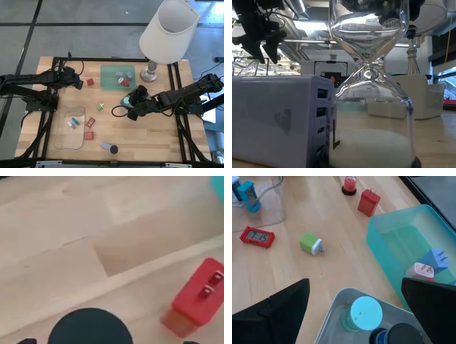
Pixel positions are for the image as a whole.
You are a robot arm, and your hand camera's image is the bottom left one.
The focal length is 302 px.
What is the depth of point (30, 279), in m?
0.281
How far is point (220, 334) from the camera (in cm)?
25.5
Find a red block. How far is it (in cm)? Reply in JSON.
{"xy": [204, 297], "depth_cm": 20.9}
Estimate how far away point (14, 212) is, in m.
0.304
